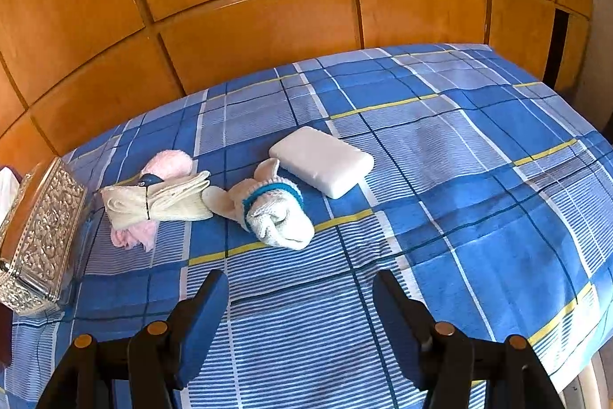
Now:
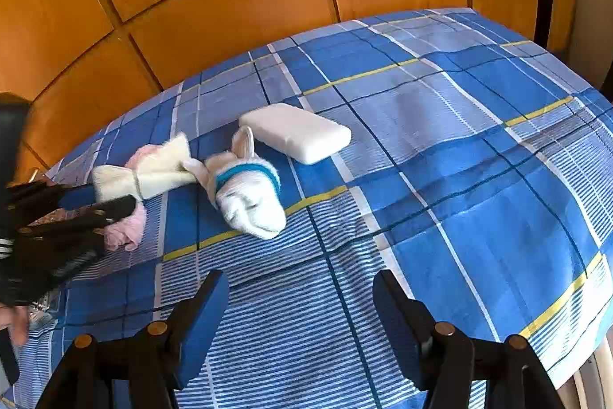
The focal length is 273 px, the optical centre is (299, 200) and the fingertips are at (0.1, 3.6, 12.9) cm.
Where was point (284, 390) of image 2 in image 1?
[310, 392]
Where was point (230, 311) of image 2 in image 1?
[260, 317]
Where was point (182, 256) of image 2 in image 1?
[210, 261]
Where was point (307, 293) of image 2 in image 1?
[334, 305]
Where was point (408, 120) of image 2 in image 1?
[428, 153]
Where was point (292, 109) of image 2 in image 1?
[319, 135]
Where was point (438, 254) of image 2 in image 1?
[451, 276]
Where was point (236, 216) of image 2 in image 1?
[267, 234]
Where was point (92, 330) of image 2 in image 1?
[102, 327]
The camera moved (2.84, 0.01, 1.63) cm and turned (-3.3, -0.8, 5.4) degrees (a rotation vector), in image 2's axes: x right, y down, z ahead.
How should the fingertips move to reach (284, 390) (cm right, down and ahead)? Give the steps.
In image 1: (310, 392)
Lens distortion: too large to triangulate
Depth ≈ 13.0 cm
Right of the camera ≈ -0.9 cm
Down from the camera ≈ 11.0 cm
From the fingertips = (right, down, depth) − fingertips = (-0.9, 11.0, 13.0) − (0.1, 3.6, 12.9) = (-1.0, 7.4, 0.1) cm
Between the fingers? no
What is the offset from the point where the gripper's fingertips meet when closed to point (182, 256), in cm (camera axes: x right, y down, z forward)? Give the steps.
In image 1: (210, 261)
Lens distortion: too large to triangulate
Depth ≈ 20.9 cm
Right of the camera ≈ -9.7 cm
Down from the camera ≈ 4.6 cm
From the fingertips = (right, down, depth) − fingertips = (-9.7, 4.6, 20.9) − (0.1, 3.6, 12.9) = (-9.8, 1.0, 8.0) cm
Between the fingers? no
